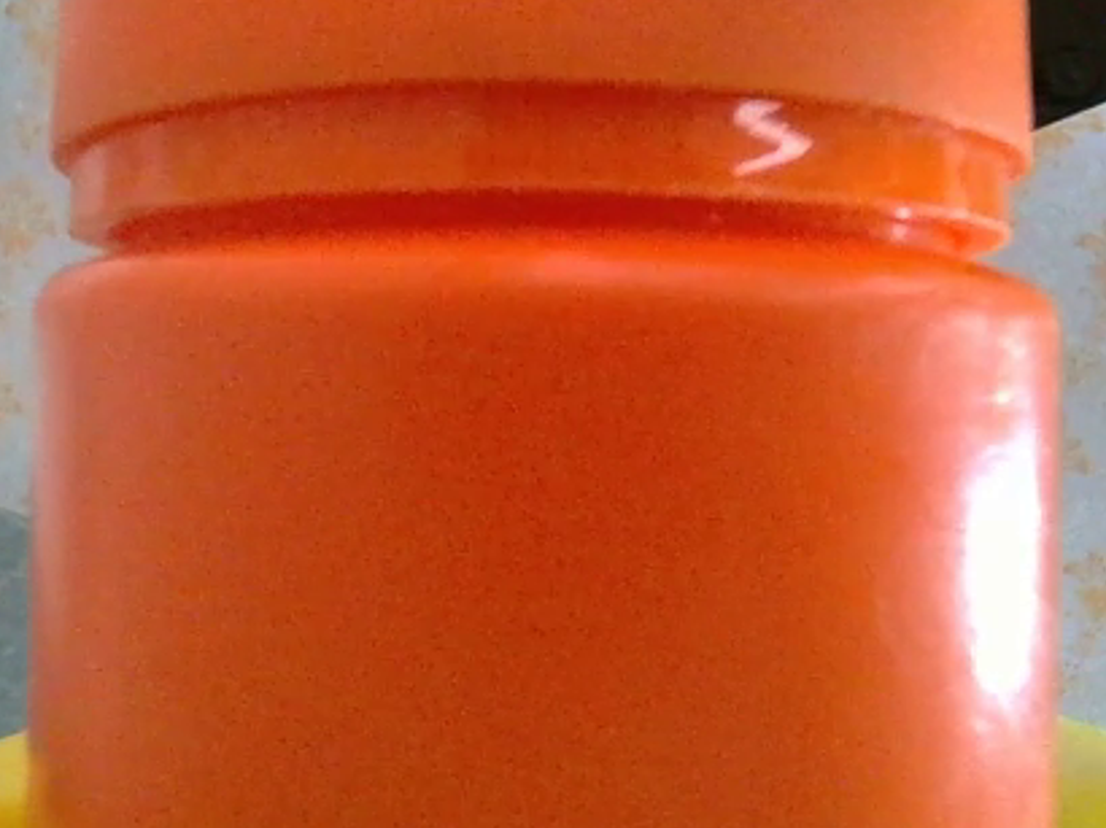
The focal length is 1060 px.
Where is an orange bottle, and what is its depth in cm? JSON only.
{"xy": [548, 562], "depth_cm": 4.8}
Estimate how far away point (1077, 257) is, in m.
0.594
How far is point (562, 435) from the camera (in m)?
0.047
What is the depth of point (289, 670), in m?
0.050
